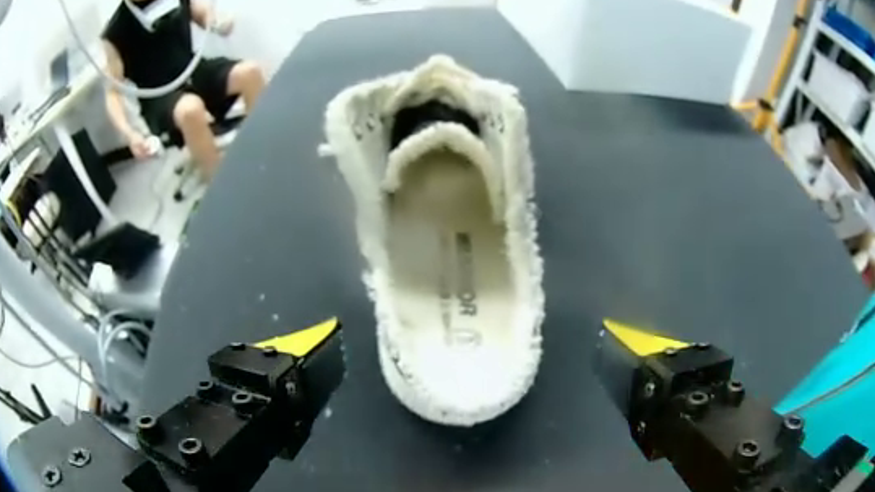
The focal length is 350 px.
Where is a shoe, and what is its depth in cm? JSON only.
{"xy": [427, 140], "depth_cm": 14.7}
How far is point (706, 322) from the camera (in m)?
0.175
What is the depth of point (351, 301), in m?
0.183
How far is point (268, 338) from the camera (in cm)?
16.1
